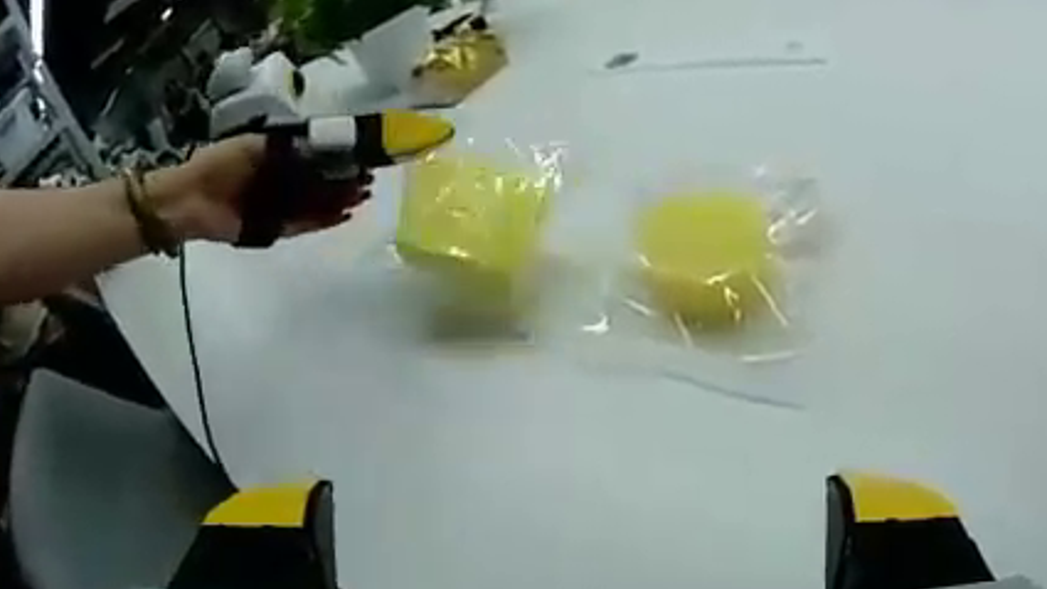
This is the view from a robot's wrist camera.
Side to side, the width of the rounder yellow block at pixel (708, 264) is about 7.0 centimeters.
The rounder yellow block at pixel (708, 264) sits 27.0 centimeters from the camera.
